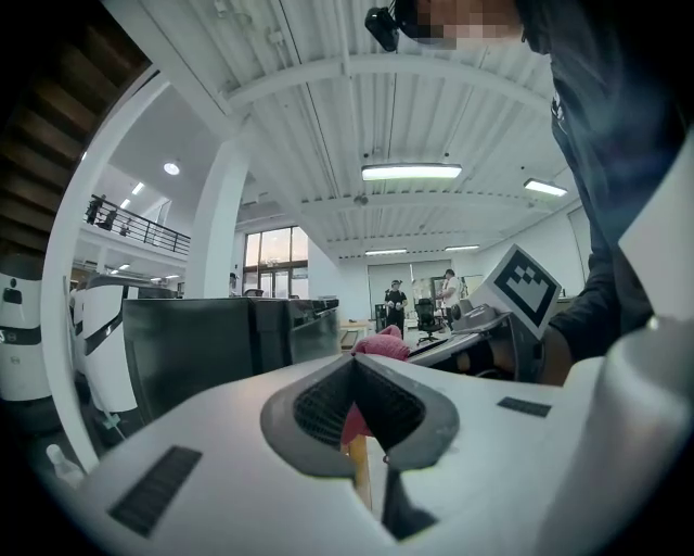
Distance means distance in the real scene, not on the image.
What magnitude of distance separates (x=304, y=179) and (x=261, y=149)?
0.792m

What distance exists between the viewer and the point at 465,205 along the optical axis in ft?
8.079

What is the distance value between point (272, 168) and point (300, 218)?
117.5 centimetres

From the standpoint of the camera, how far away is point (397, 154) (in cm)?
171.8

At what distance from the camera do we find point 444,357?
11.6 centimetres

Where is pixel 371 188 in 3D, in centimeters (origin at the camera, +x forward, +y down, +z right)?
(238.4, -132.1, 31.8)

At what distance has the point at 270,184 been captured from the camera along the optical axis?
70.23 inches

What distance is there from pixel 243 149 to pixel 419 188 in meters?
2.432

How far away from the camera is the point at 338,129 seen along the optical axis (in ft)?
4.505

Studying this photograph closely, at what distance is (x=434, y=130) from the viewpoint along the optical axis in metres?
1.328

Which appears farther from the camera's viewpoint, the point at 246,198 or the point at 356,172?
the point at 246,198

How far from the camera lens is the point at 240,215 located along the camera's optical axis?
19.163 feet

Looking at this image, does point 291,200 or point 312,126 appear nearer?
point 312,126

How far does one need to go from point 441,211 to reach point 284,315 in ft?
12.086

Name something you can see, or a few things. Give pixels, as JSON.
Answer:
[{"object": "fridge", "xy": [217, 348]}, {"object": "pink cloth", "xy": [351, 425]}]

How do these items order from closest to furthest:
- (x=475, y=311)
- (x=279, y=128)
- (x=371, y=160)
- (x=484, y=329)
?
(x=484, y=329) → (x=475, y=311) → (x=279, y=128) → (x=371, y=160)

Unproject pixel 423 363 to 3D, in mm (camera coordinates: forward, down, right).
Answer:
(120, 75, 60)

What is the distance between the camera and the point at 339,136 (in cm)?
145.7
